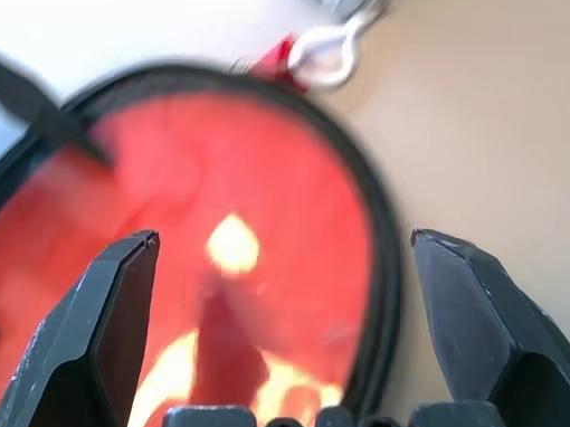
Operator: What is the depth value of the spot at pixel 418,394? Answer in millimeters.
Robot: roughly 135 millimeters
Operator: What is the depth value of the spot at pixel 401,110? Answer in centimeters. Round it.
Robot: roughly 18 centimeters
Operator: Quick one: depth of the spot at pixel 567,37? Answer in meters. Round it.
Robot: roughly 0.18 meters
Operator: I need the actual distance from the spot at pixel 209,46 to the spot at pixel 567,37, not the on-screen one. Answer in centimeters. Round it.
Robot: roughly 15 centimeters
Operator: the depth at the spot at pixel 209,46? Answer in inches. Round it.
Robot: roughly 8 inches
